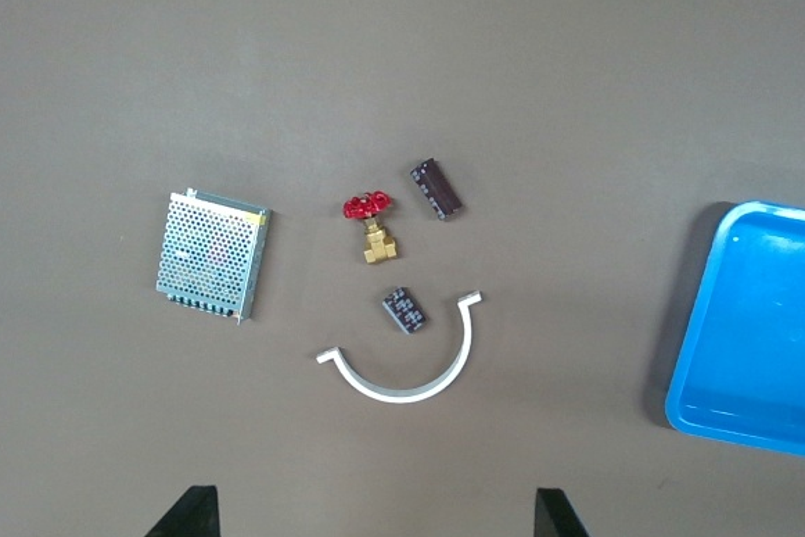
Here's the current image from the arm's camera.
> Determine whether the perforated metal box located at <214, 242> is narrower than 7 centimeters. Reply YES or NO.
NO
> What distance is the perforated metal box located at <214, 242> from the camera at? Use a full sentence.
The distance between the lens and the perforated metal box located at <214, 242> is 58.6 centimeters.
